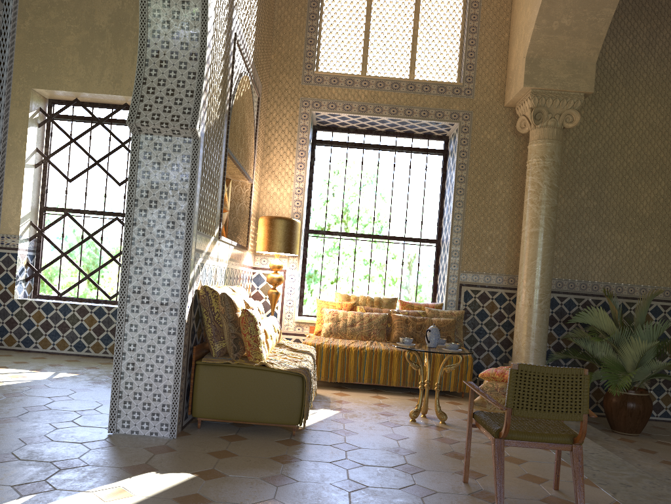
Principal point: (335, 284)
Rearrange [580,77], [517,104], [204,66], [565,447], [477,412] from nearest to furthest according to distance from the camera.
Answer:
[565,447], [477,412], [204,66], [580,77], [517,104]

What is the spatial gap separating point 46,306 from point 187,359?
6.03 m

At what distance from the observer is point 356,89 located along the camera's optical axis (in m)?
11.0

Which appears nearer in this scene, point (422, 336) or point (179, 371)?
point (179, 371)

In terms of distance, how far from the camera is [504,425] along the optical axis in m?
4.59

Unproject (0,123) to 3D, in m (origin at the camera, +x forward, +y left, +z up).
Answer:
(2.51, 1.45, 0.69)

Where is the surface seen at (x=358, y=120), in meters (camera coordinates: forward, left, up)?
(11.37, -0.44, 3.21)

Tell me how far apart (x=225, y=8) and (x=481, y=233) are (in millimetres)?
6261

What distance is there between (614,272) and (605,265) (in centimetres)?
20

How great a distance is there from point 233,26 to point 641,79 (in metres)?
8.04

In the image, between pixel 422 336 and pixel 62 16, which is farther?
pixel 62 16

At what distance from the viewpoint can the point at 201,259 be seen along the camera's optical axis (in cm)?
661

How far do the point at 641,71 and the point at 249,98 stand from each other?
754 cm

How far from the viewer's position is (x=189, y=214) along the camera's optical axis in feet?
19.6

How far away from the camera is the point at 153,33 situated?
19.5ft

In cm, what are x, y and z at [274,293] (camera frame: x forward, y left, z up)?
(1010, 106, -16)

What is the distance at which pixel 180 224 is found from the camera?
5.98m

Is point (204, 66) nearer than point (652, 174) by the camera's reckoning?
Yes

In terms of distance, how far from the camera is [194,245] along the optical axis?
624cm

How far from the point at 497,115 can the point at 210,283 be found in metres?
6.81

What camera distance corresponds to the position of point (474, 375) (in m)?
11.0

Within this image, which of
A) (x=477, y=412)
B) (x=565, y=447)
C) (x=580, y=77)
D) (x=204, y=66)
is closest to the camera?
(x=565, y=447)

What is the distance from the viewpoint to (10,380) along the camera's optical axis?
323 inches
